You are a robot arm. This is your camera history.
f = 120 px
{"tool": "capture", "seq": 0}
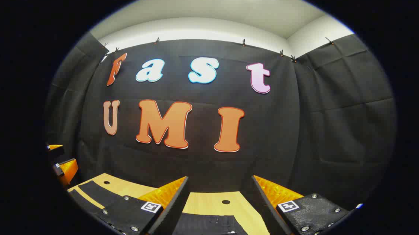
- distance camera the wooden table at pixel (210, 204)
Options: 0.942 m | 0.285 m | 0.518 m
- 0.518 m
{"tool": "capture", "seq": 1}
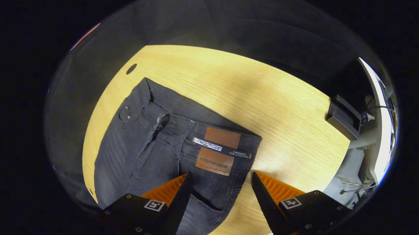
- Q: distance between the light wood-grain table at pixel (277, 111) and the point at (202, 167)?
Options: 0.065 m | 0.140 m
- 0.140 m
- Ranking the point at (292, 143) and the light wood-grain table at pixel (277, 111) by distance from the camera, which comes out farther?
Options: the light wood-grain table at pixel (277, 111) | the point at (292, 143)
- the light wood-grain table at pixel (277, 111)
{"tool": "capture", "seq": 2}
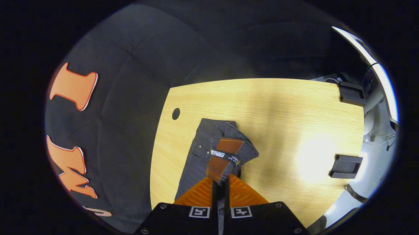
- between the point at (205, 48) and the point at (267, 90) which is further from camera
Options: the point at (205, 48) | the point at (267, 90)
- the point at (205, 48)
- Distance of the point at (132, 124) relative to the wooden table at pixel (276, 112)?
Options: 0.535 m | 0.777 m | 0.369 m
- 0.535 m
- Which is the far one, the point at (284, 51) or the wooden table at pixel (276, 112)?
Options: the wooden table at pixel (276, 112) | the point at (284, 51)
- the point at (284, 51)
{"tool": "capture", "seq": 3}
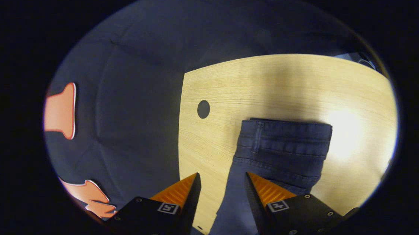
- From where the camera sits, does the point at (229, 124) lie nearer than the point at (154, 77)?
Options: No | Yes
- Yes
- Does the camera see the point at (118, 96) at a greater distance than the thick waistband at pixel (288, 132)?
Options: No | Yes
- Yes
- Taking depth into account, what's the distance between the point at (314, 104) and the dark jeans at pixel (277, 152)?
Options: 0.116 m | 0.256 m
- 0.116 m
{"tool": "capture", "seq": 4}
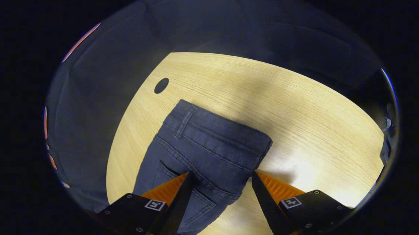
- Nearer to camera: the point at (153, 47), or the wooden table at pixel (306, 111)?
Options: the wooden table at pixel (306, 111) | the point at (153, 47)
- the wooden table at pixel (306, 111)
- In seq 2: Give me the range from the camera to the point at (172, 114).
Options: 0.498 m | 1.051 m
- 0.498 m
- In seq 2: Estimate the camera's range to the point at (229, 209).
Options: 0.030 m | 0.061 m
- 0.061 m
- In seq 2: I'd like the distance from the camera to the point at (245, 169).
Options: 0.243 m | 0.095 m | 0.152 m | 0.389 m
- 0.243 m
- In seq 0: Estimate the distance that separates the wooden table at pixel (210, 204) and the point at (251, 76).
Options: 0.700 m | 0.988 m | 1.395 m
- 0.988 m
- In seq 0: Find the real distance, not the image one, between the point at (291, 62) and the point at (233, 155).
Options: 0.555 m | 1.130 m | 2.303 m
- 1.130 m
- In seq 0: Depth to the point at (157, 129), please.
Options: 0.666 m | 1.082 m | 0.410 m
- 0.666 m
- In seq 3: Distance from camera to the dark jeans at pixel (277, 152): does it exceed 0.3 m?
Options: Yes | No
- No
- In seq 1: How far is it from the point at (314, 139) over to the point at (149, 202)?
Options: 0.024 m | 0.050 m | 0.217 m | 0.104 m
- 0.217 m
